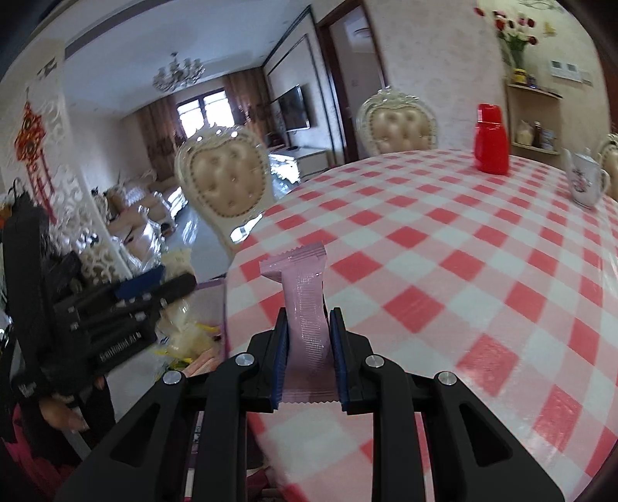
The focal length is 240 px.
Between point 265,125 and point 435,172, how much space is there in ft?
16.670

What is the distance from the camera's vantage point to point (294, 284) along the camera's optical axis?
11.8cm

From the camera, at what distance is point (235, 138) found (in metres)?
1.105

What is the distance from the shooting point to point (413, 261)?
0.317 m

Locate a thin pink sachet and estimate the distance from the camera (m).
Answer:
[305, 305], 0.111 m

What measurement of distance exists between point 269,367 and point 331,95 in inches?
117.47

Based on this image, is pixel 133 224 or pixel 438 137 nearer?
pixel 438 137

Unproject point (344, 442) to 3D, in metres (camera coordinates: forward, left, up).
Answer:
(0.147, -0.028, -0.149)

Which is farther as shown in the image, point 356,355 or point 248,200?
point 248,200

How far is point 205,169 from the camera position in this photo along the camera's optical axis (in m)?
0.993

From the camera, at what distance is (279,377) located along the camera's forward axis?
7.5 centimetres

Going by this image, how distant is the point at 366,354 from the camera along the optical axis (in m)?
0.081

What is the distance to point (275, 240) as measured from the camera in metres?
0.454

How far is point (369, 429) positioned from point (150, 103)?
5.835 metres

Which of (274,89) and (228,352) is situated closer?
(228,352)

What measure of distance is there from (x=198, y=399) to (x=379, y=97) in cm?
159.3

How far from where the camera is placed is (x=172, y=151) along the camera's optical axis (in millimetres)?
4195

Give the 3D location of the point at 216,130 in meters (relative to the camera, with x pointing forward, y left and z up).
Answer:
(1.047, 0.485, 0.656)
